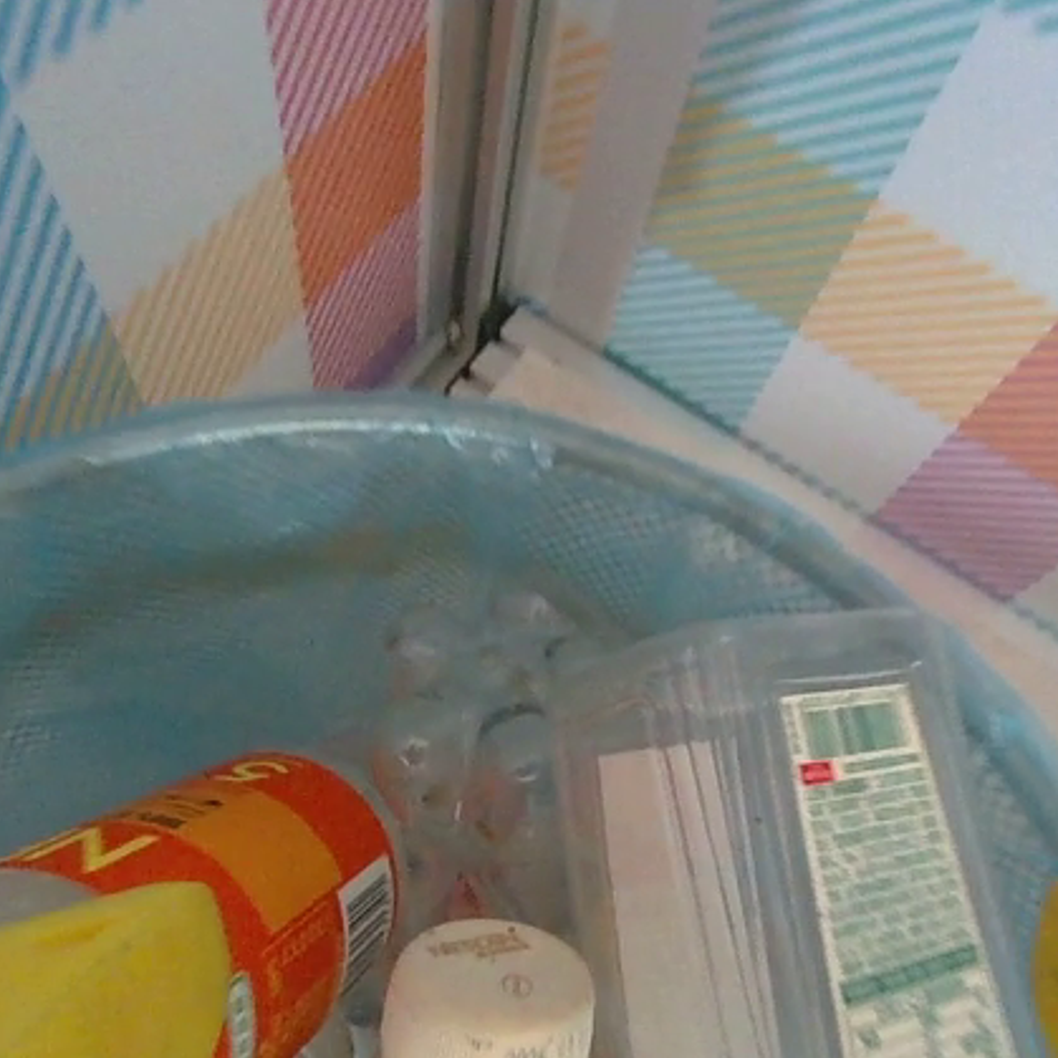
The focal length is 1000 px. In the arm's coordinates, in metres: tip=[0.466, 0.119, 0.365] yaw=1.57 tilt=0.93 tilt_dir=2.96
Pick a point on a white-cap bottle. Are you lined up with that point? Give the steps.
White-cap bottle: pixel (486, 1023)
Where the gripper would land if it went straight down: (531, 978)
Gap right in the image ~ -0.007 m
Gap up in the image ~ -0.006 m
Image right, in the arm's axes = (cos(yaw), sin(yaw)) = (cos(1.57), sin(1.57)) = (0.001, 1.000)
Image up, in the arm's axes = (-sin(yaw), cos(yaw)) = (-1.000, 0.001)
Move = gap right * image right + gap up * image up = -0.007 * (0.001, 1.000) + (-0.006) * (-1.000, 0.001) = (0.006, -0.007) m
Goal = tip + move = (0.466, 0.119) + (0.006, -0.007) = (0.472, 0.112) m
Distance to move = sqrt(0.006**2 + (-0.007)**2) = 0.009 m
Lined up (within 0.02 m)? 0.009 < 0.02, so yes
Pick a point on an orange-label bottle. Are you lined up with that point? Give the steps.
Orange-label bottle: pixel (271, 874)
Where the gripper would land if it went straight down: (531, 978)
Gap right in the image ~ -0.042 m
Gap up in the image ~ 0.018 m
Image right, in the arm's axes = (cos(yaw), sin(yaw)) = (cos(1.57), sin(1.57)) = (0.001, 1.000)
Image up, in the arm's axes = (-sin(yaw), cos(yaw)) = (-1.000, 0.001)
Move = gap right * image right + gap up * image up = -0.042 * (0.001, 1.000) + 0.018 * (-1.000, 0.001) = (-0.018, -0.042) m
Goal = tip + move = (0.466, 0.119) + (-0.018, -0.042) = (0.448, 0.077) m
Distance to move = sqrt((-0.018)**2 + (-0.042)**2) = 0.046 m
Lined up (within 0.02 m)? 0.046 >= 0.02, so no
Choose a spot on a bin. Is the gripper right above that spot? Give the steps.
Bin: pixel (208, 458)
Where the gripper would land if it went straight down: (531, 978)
Gap right in the image ~ -0.061 m
Gap up in the image ~ 0.086 m
Image right, in the arm's axes = (cos(yaw), sin(yaw)) = (cos(1.57), sin(1.57)) = (0.001, 1.000)
Image up, in the arm's axes = (-sin(yaw), cos(yaw)) = (-1.000, 0.001)
Move = gap right * image right + gap up * image up = -0.061 * (0.001, 1.000) + 0.086 * (-1.000, 0.001) = (-0.086, -0.061) m
Goal = tip + move = (0.466, 0.119) + (-0.086, -0.061) = (0.380, 0.058) m
Distance to move = sqrt((-0.086)**2 + (-0.061)**2) = 0.105 m
Lined up (within 0.02 m)? 0.105 >= 0.02, so no
